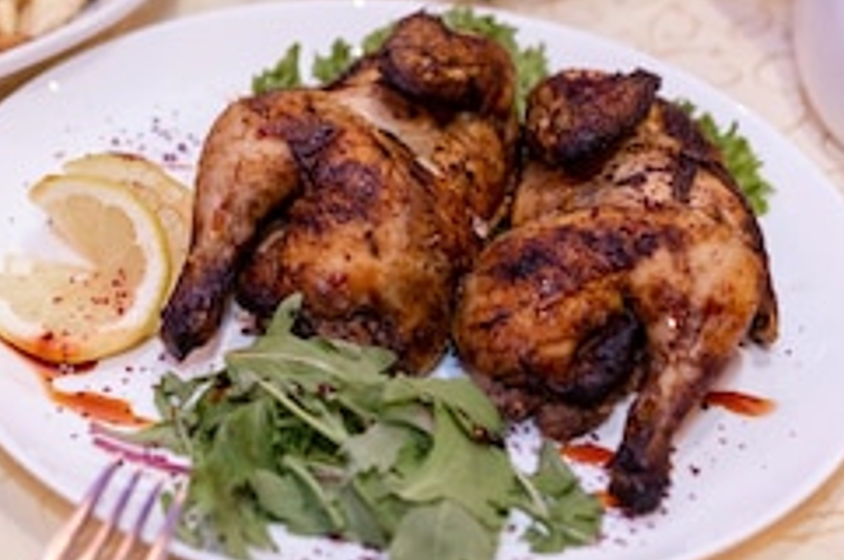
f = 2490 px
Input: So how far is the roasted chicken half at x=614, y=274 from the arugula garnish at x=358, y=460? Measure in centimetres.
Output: roughly 10 centimetres
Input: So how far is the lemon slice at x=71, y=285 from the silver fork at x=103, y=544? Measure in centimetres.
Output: roughly 12 centimetres
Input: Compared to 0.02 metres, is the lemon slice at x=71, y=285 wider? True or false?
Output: true
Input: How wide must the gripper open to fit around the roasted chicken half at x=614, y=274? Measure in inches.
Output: roughly 3 inches
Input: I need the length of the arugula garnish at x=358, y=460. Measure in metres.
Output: roughly 0.13 metres
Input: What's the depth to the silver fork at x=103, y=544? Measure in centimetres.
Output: roughly 66 centimetres
